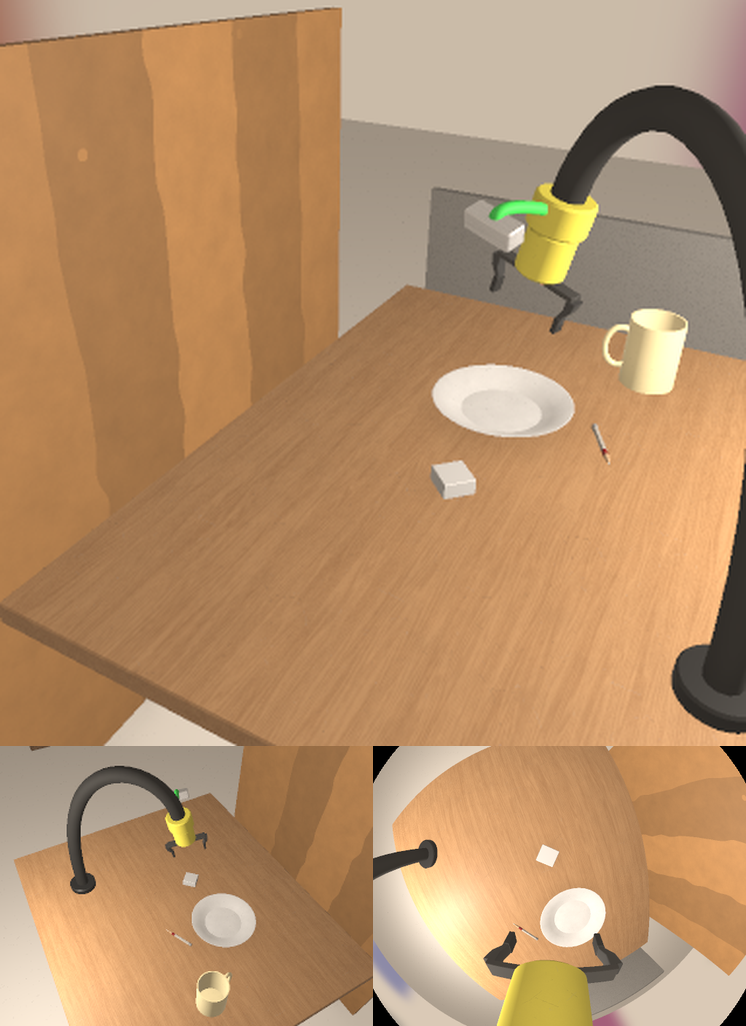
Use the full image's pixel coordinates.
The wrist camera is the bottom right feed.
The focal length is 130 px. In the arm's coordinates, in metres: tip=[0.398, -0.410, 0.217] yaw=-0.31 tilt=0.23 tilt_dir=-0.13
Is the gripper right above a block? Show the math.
Block: pixel (547, 855)
Going straight down, the gripper lands at: (540, 883)
Offset right in the image ≈ 0.019 m
Offset up in the image ≈ 0.079 m
Image right, in the arm's axes = (cos(yaw), sin(yaw)) = (cos(-0.31), sin(-0.31)) = (0.952, -0.305)
Image up, in the arm's axes = (-sin(yaw), cos(yaw)) = (0.305, 0.952)
Move = offset right · image right + offset up · image up = 0.019 · (0.952, -0.305) + 0.079 · (0.305, 0.952) = (0.042, 0.069) m
Goal = tip + move = (0.398, -0.410) + (0.042, 0.069) = (0.440, -0.341) m
Distance to move = √(0.042² + 0.069²) = 0.081 m
Lined up (within 0.02 m)? 0.081 ≥ 0.02, so no
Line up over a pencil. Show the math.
Pencil: pixel (526, 932)
Going straight down, the gripper lands at: (540, 883)
Offset right in the image ≈ -0.056 m
Offset up in the image ≈ -0.153 m
Image right, in the arm's axes = (cos(yaw), sin(yaw)) = (cos(-0.31), sin(-0.31)) = (0.952, -0.305)
Image up, in the arm's axes = (-sin(yaw), cos(yaw)) = (0.305, 0.952)
Move = offset right · image right + offset up · image up = -0.056 · (0.952, -0.305) + (-0.153) · (0.305, 0.952) = (-0.100, -0.129) m
Goal = tip + move = (0.398, -0.410) + (-0.100, -0.129) = (0.298, -0.539) m
Distance to move = √((-0.100)² + (-0.129)²) = 0.163 m
Lined up to begin with (within 0.02 m)? 0.163 ≥ 0.02, so no
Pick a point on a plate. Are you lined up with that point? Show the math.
Plate: pixel (573, 917)
Going straight down, the gripper lands at: (540, 883)
Offset right in the image ≈ 0.098 m
Offset up in the image ≈ -0.118 m
Image right, in the arm's axes = (cos(yaw), sin(yaw)) = (cos(-0.31), sin(-0.31)) = (0.952, -0.305)
Image up, in the arm's axes = (-sin(yaw), cos(yaw)) = (0.305, 0.952)
Move = offset right · image right + offset up · image up = 0.098 · (0.952, -0.305) + (-0.118) · (0.305, 0.952) = (0.057, -0.142) m
Goal = tip + move = (0.398, -0.410) + (0.057, -0.142) = (0.455, -0.552) m
Distance to move = √(0.057² + (-0.142)²) = 0.153 m
Lined up (within 0.02 m)? 0.153 ≥ 0.02, so no
